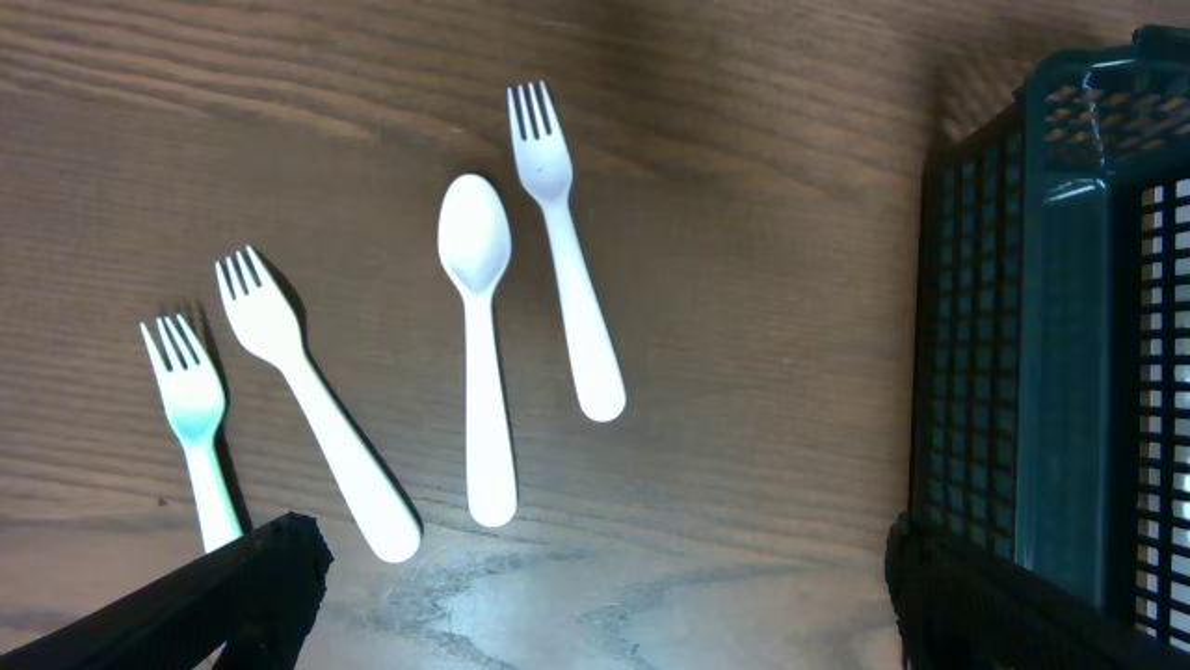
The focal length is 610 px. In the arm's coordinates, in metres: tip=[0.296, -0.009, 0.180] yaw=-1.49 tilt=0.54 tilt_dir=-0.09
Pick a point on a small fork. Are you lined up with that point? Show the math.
Small fork: at (263, 317)
Spot straight below the gripper: (557, 435)
Gap right in the picture ≈ -0.133 m
Gap up in the picture ≈ 0.054 m
Picture right, in the arm's axes = (cos(yaw), sin(yaw)) = (cos(-1.49), sin(-1.49)) = (0.081, -0.997)
Picture up, in the arm's axes = (-sin(yaw), cos(yaw)) = (0.997, 0.081)
Move = gap right × picture right + gap up × picture up = -0.133 × (0.081, -0.997) + 0.054 × (0.997, 0.081) = (0.043, 0.137) m
Target = tip + move = (0.296, -0.009) + (0.043, 0.137) = (0.339, 0.128) m
Distance to move = √(0.043² + 0.137²) = 0.144 m
Lined up (within 0.02 m)? 0.144 ≥ 0.02, so no
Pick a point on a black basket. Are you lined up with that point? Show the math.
Black basket: at (1064, 242)
Spot straight below the gripper: (557, 435)
Gap right in the picture ≈ 0.256 m
Gap up in the picture ≈ 0.097 m
Picture right, in the arm's axes = (cos(yaw), sin(yaw)) = (cos(-1.49), sin(-1.49)) = (0.081, -0.997)
Picture up, in the arm's axes = (-sin(yaw), cos(yaw)) = (0.997, 0.081)
Move = gap right × picture right + gap up × picture up = 0.256 × (0.081, -0.997) + 0.097 × (0.997, 0.081) = (0.117, -0.247) m
Target = tip + move = (0.296, -0.009) + (0.117, -0.247) = (0.413, -0.256) m
Distance to move = √(0.117² + (-0.247)²) = 0.273 m
Lined up (within 0.02 m)? 0.273 ≥ 0.02, so no
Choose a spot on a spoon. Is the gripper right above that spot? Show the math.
Spoon: at (473, 220)
Spot straight below the gripper: (557, 435)
Gap right in the picture ≈ -0.040 m
Gap up in the picture ≈ 0.099 m
Picture right, in the arm's axes = (cos(yaw), sin(yaw)) = (cos(-1.49), sin(-1.49)) = (0.081, -0.997)
Picture up, in the arm's axes = (-sin(yaw), cos(yaw)) = (0.997, 0.081)
Move = gap right × picture right + gap up × picture up = -0.040 × (0.081, -0.997) + 0.099 × (0.997, 0.081) = (0.095, 0.048) m
Target = tip + move = (0.296, -0.009) + (0.095, 0.048) = (0.391, 0.039) m
Distance to move = √(0.095² + 0.048²) = 0.106 m
Lined up (within 0.02 m)? 0.106 ≥ 0.02, so no
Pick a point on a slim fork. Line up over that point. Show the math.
Slim fork: at (540, 142)
Spot straight below the gripper: (557, 435)
Gap right in the picture ≈ -0.011 m
Gap up in the picture ≈ 0.138 m
Picture right, in the arm's axes = (cos(yaw), sin(yaw)) = (cos(-1.49), sin(-1.49)) = (0.081, -0.997)
Picture up, in the arm's axes = (-sin(yaw), cos(yaw)) = (0.997, 0.081)
Move = gap right × picture right + gap up × picture up = -0.011 × (0.081, -0.997) + 0.138 × (0.997, 0.081) = (0.137, 0.022) m
Target = tip + move = (0.296, -0.009) + (0.137, 0.022) = (0.433, 0.013) m
Distance to move = √(0.137² + 0.022²) = 0.139 m
Already lined up (within 0.02 m)? 0.139 ≥ 0.02, so no
